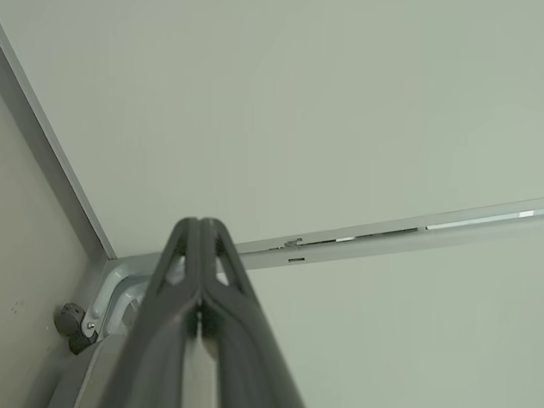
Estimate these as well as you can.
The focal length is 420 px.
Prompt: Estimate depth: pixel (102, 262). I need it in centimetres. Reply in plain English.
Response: Relative to the camera, pixel (102, 262) sits at a depth of 100.7 cm.

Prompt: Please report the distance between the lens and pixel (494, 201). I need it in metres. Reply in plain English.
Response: The camera sees pixel (494, 201) at a depth of 0.884 m.

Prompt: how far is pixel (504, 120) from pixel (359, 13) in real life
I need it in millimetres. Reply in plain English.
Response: As the crow flies, pixel (359, 13) to pixel (504, 120) is 317 mm.

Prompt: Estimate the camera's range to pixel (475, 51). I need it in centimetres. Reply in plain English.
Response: Pixel (475, 51) is at a depth of 71.5 cm.

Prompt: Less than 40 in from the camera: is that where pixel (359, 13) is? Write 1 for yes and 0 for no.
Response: 1

